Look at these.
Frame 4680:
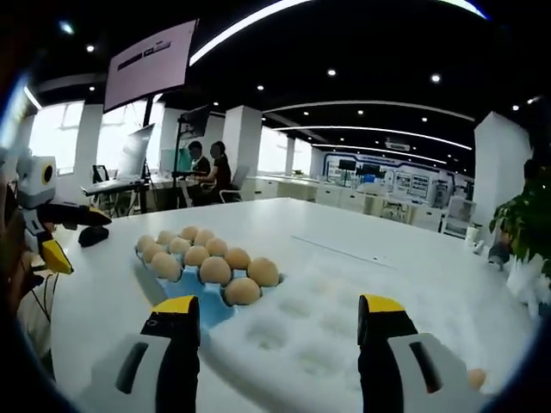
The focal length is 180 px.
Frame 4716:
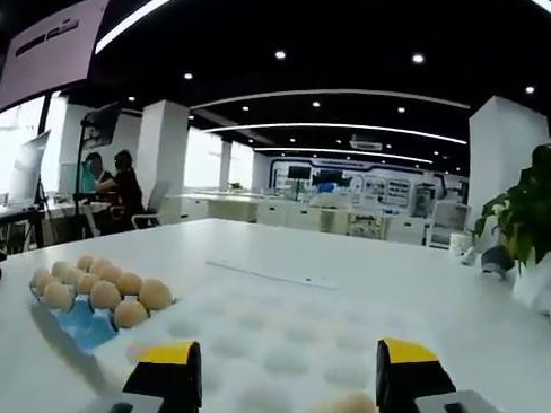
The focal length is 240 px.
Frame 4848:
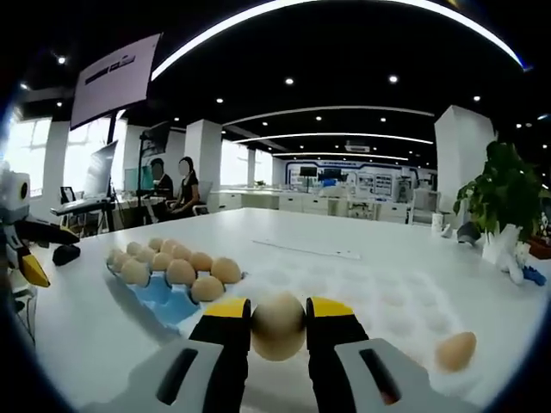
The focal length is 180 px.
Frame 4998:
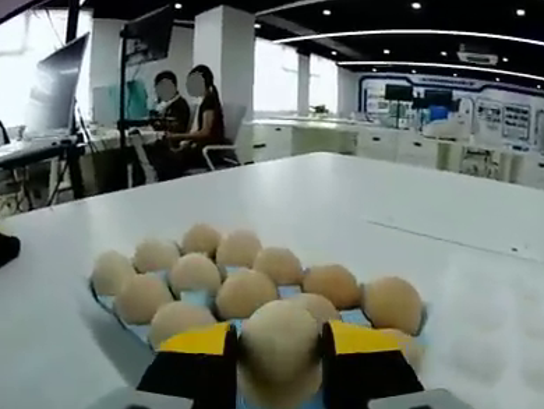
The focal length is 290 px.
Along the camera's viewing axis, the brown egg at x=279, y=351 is 0.098 meters out.
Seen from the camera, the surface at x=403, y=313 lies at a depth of 0.168 meters.
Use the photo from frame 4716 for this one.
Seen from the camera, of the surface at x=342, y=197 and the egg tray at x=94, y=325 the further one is the surface at x=342, y=197.
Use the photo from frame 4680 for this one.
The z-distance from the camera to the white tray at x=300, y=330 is 0.147 meters.
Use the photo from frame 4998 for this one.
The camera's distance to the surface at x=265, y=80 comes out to 5.591 meters.
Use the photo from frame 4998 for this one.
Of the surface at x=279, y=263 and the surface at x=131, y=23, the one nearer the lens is the surface at x=279, y=263.
